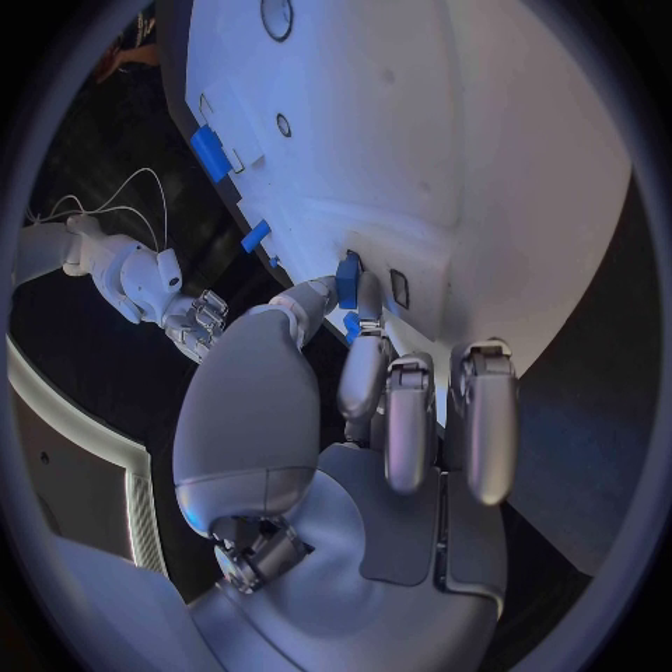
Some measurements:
Taking pixel 293,181 as the reference, how far behind it is pixel 284,199 in depth?
Answer: Just about 3.6 cm.
How far is pixel 293,181 away from pixel 304,165?
Answer: Best guess: 2.8 cm.
Ranking pixel 255,198 and pixel 485,254 by distance from the camera, which comes out farther?
Answer: Pixel 255,198 is the more distant one.
For this image, determine the depth of pixel 458,270.
Answer: Depth: 7.5 cm.
How far from the camera would you say pixel 262,203 is?
Answer: Its depth is about 18.8 cm.
In the actual world, pixel 262,203 is how far from pixel 485,254?
Answer: approx 21.8 cm
Where along the depth axis is pixel 304,165, counting from the camera?
Answer: Looks like 9.7 cm.
How far is pixel 284,199 to pixel 458,270?
Answer: Approximately 15.5 cm.
